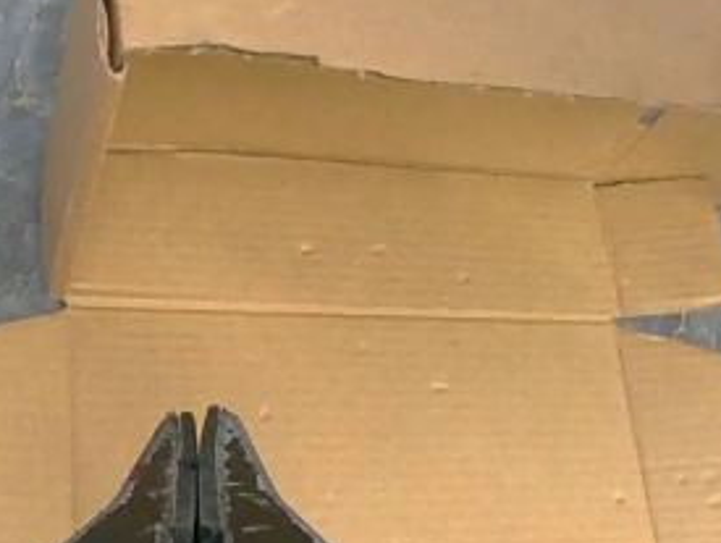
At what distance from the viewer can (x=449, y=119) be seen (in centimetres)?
30.5

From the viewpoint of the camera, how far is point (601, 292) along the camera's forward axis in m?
0.34

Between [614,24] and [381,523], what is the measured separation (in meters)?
0.14

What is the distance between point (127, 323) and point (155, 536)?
182 mm

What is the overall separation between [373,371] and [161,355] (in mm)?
61

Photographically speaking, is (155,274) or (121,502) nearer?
(121,502)

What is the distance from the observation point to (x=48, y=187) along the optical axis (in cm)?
26.1

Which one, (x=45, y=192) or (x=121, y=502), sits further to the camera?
(x=45, y=192)

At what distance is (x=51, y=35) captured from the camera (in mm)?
297

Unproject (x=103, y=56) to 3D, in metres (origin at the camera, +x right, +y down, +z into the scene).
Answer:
(-0.050, -0.041, 0.194)

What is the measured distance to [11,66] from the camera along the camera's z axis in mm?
288

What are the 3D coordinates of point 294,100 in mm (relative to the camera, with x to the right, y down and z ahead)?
(-19, -47, 286)

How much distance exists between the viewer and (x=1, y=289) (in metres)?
0.26

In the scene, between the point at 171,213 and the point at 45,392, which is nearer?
the point at 45,392

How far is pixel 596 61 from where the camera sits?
0.772 feet

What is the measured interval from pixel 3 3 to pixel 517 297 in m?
0.18

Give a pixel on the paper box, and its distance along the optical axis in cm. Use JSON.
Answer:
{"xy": [407, 242], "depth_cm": 31.6}

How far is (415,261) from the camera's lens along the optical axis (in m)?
0.32
